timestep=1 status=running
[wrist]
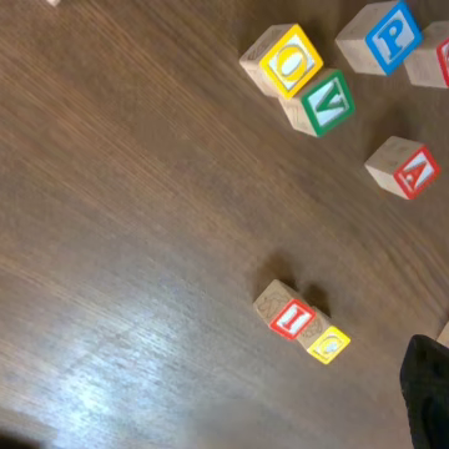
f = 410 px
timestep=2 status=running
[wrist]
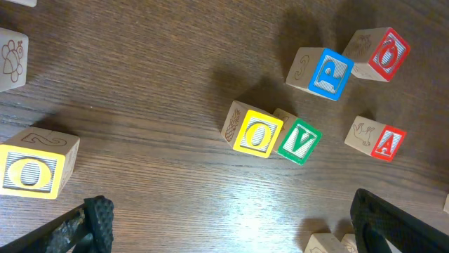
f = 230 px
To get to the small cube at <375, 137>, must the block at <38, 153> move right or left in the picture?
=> right
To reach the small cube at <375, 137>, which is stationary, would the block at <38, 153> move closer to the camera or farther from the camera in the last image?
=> farther
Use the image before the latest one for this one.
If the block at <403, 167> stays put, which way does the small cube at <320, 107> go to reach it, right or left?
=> right
